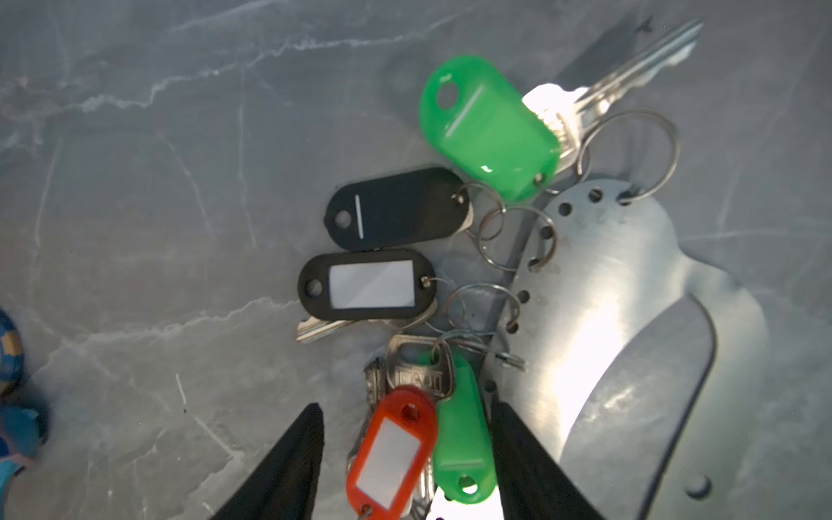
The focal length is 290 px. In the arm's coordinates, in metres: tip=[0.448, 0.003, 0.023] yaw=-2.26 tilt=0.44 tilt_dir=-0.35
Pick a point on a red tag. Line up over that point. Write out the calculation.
Red tag: at (403, 434)
Where the gripper would land: (403, 415)
Error right in the image ≈ 0.000 m
Error up in the image ≈ -0.005 m
Image right, in the arm's axes = (cos(yaw), sin(yaw)) = (cos(-2.26), sin(-2.26)) = (-0.636, -0.772)
Image up, in the arm's axes = (-sin(yaw), cos(yaw)) = (0.772, -0.636)
Move = error right × image right + error up × image up = 0.000 × (-0.636, -0.772) + (-0.005) × (0.772, -0.636) = (-0.004, 0.003) m
Target = tip + move = (0.448, 0.003) + (-0.004, 0.003) = (0.444, 0.006) m
Length of the move = √((-0.004)² + 0.003²) = 0.005 m
Lined up to begin with (within 0.02 m)? 0.005 < 0.02, so yes
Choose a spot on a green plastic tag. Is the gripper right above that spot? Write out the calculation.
Green plastic tag: at (489, 134)
Where the gripper would land: (403, 415)
Error right in the image ≈ 0.026 m
Error up in the image ≈ 0.083 m
Image right, in the arm's axes = (cos(yaw), sin(yaw)) = (cos(-2.26), sin(-2.26)) = (-0.636, -0.772)
Image up, in the arm's axes = (-sin(yaw), cos(yaw)) = (0.772, -0.636)
Move = error right × image right + error up × image up = 0.026 × (-0.636, -0.772) + 0.083 × (0.772, -0.636) = (0.048, -0.073) m
Target = tip + move = (0.448, 0.003) + (0.048, -0.073) = (0.496, -0.070) m
Length of the move = √(0.048² + (-0.073)²) = 0.087 m
Lined up (within 0.02 m)? 0.087 ≥ 0.02, so no
